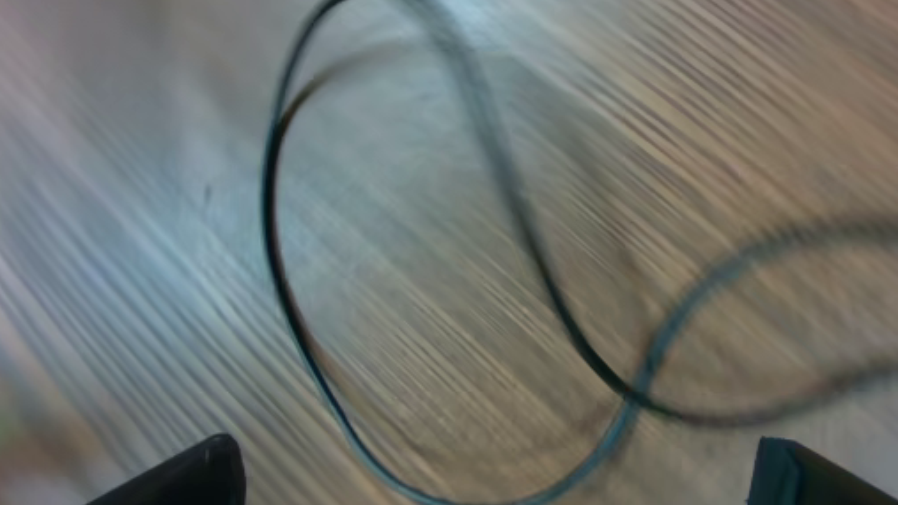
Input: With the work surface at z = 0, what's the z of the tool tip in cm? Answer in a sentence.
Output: I'd estimate 8.7 cm.
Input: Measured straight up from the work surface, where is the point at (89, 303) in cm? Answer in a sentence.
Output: Its height is 0.0 cm.
